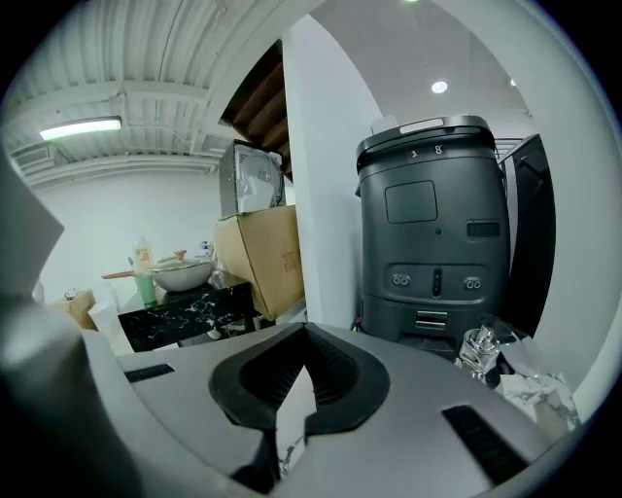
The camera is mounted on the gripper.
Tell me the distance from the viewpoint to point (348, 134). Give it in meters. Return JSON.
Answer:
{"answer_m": 0.838}
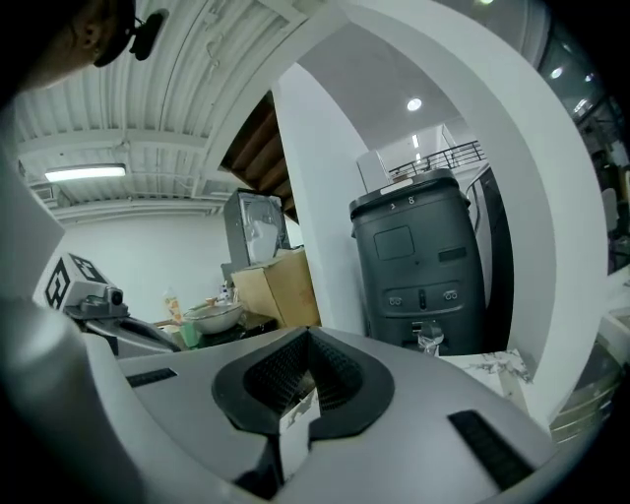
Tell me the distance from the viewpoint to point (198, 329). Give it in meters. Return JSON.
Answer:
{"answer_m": 0.520}
